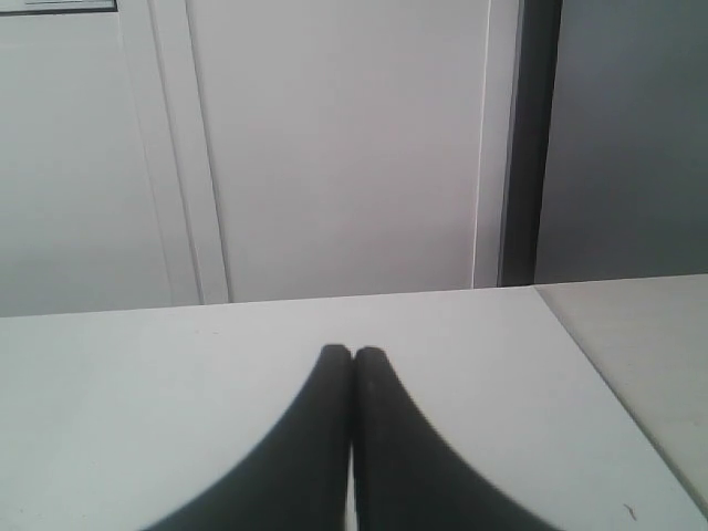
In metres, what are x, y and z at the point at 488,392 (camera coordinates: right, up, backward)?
(0.134, -0.148, -0.542)

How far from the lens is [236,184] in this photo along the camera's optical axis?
1.040 meters

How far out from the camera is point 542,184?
1.036 m

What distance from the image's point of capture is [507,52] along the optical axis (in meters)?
0.978

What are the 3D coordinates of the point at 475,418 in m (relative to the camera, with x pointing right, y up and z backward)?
(0.113, -0.163, -0.509)

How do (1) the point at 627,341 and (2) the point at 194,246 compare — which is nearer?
(1) the point at 627,341

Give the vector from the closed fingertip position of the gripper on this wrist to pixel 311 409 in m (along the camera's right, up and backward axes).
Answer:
(-0.006, 0.005, 0.032)

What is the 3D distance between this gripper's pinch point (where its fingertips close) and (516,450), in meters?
0.406

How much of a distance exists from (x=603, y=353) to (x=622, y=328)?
0.208 feet

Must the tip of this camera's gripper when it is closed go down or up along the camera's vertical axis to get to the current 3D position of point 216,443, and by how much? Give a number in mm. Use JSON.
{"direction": "down", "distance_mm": 149}

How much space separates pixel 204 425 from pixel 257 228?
59.4 centimetres

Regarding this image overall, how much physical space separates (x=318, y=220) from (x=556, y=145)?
46.9cm

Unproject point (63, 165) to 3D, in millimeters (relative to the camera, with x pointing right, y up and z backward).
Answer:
(-533, 143, -1012)

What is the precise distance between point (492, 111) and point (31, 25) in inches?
32.20

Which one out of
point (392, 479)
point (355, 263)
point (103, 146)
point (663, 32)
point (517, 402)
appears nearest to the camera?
point (392, 479)

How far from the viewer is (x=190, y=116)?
3.252 ft

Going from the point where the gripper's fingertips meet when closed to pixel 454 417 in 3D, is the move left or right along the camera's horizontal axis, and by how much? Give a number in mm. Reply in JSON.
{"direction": "right", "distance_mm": 95}

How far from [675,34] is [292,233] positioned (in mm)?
751

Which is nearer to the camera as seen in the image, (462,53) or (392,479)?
(392,479)

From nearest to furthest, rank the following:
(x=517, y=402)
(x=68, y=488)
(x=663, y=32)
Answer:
(x=68, y=488) → (x=517, y=402) → (x=663, y=32)

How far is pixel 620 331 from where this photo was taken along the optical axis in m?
0.639

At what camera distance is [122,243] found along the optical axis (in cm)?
107.0

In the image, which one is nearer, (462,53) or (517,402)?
(517,402)

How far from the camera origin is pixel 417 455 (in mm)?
76

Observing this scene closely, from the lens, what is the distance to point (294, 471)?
0.231 ft

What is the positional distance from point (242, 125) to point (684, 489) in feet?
2.761

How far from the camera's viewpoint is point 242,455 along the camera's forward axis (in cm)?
48.1
